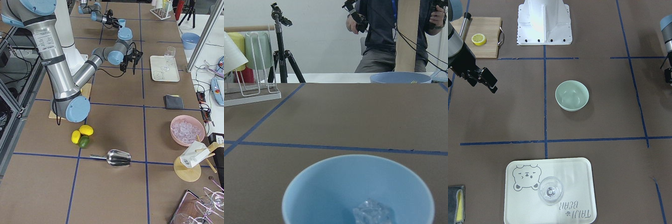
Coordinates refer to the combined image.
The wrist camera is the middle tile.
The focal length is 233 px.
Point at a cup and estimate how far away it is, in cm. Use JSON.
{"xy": [358, 194], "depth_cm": 20.3}
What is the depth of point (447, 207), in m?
0.226
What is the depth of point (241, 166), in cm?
31.1
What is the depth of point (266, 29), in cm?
57.3
